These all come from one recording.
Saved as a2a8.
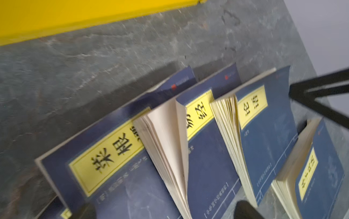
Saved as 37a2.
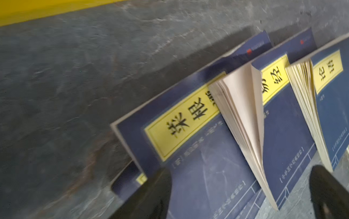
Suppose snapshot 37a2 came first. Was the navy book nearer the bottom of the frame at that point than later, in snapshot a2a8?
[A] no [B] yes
A
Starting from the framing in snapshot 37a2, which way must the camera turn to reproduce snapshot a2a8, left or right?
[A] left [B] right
B
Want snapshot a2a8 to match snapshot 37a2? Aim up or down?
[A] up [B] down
B
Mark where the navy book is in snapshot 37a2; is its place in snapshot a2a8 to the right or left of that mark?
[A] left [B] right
A
